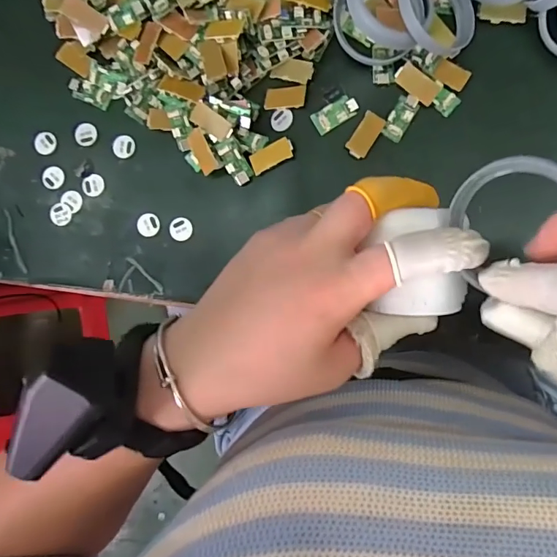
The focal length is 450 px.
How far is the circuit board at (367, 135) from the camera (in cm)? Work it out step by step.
Opposite edges: (377, 115), (351, 156)
Physical span ≈ 3.4 cm
Apparent span = sqrt((377 - 351)^2 + (156 - 115)^2) = 49 px
Depth = focal length * physical span / apparent span = 450 * 3.4 / 49 = 31.2 cm
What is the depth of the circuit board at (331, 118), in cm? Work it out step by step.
Opposite edges: (314, 126), (356, 100)
Physical span ≈ 3.4 cm
Apparent span = sqrt((356 - 314)^2 + (126 - 100)^2) = 49 px
Depth = focal length * physical span / apparent span = 450 * 3.4 / 49 = 31.2 cm
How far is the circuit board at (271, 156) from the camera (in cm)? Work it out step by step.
Opposite edges: (251, 166), (292, 144)
Physical span ≈ 3.3 cm
Apparent span = sqrt((292 - 251)^2 + (166 - 144)^2) = 47 px
Depth = focal length * physical span / apparent span = 450 * 3.3 / 47 = 31.6 cm
